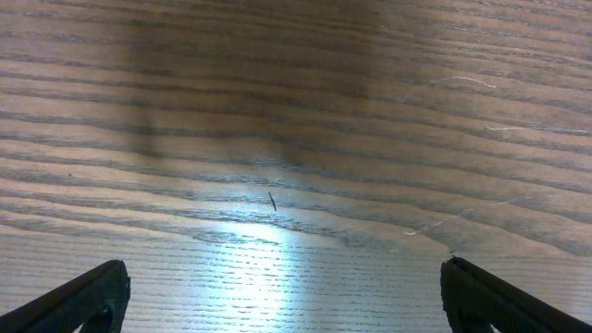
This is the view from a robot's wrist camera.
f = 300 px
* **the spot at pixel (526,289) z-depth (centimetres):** 18.0
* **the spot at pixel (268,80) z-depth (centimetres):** 14.1
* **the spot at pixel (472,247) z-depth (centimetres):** 17.0
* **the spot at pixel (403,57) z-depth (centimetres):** 14.4
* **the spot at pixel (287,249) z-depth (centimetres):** 16.0
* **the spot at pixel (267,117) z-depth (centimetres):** 14.4
